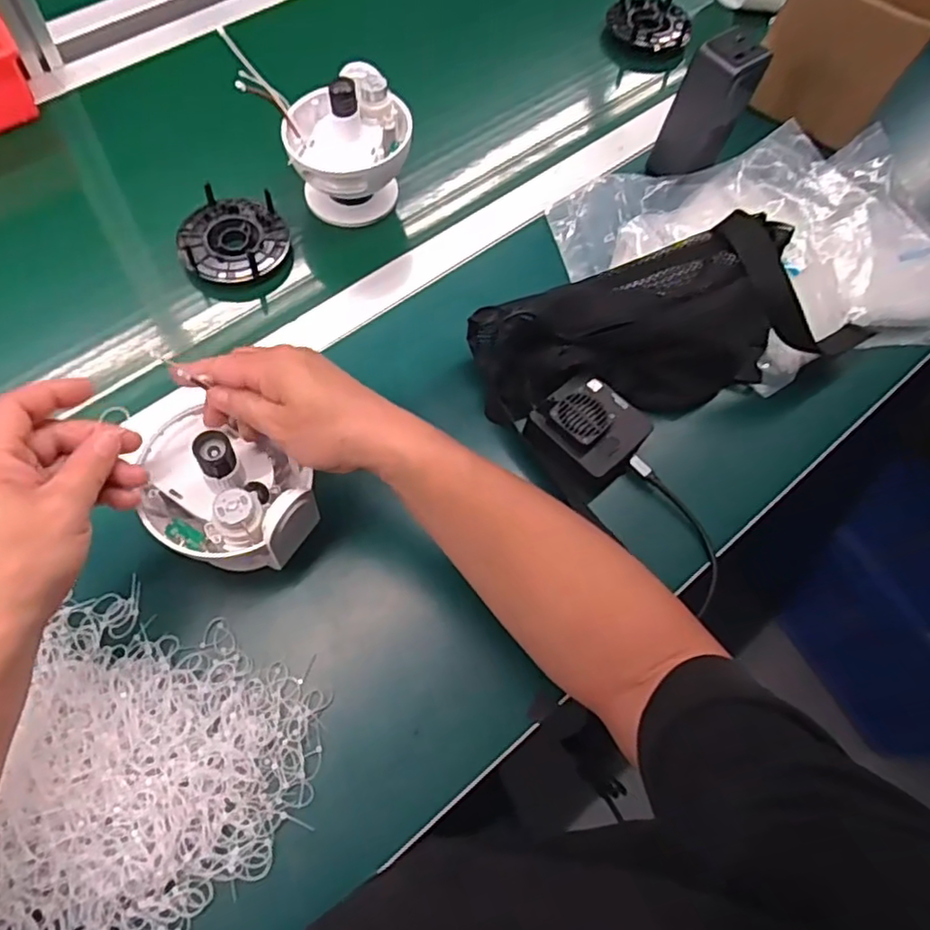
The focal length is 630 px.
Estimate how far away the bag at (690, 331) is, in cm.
53.2
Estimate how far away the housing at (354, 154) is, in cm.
59.7
